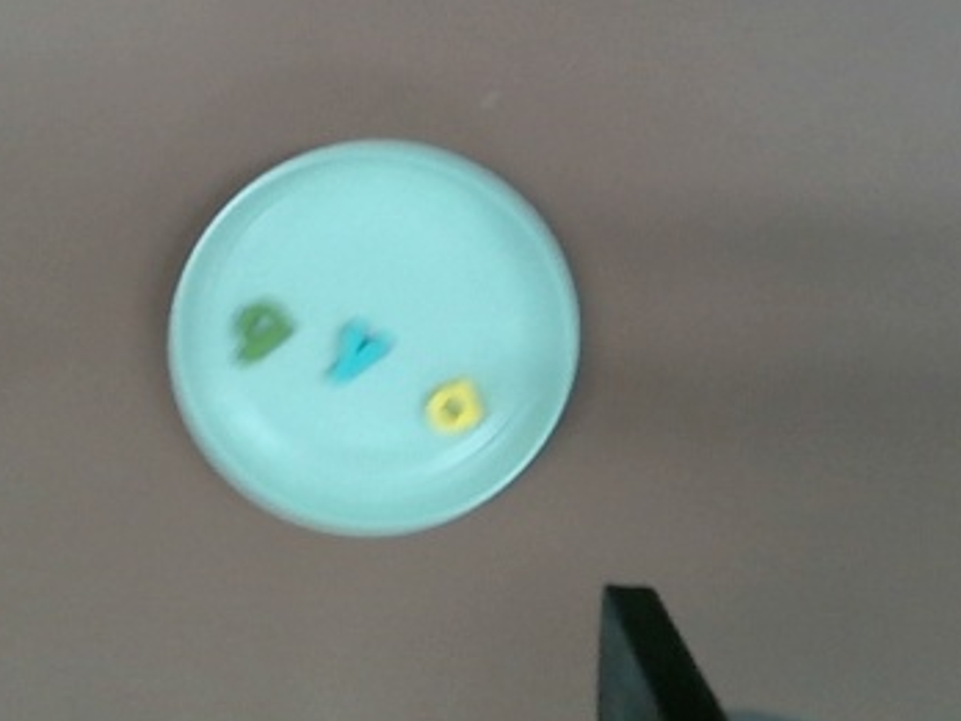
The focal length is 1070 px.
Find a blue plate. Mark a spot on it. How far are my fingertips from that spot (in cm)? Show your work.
Where the fingertips would meet: at (295, 609), depth ≈ 16.4 cm
Blue plate: at (374, 324), depth ≈ 54.2 cm
Forward = object depth - fingertip depth = 54.2 - 16.4 = 37.8 cm
Right of the fingertips ≈ 1.5 cm
Down from the fingertips ≈ -0.7 cm
Straight-line distance = sqrt(forward^2 + right^2 + down^2) = sqrt(37.8^2 + 1.5^2 + (-0.7)^2) = 37.8 cm
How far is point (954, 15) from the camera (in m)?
0.510
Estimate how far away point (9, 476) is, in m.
0.570
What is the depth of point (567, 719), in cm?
59.0
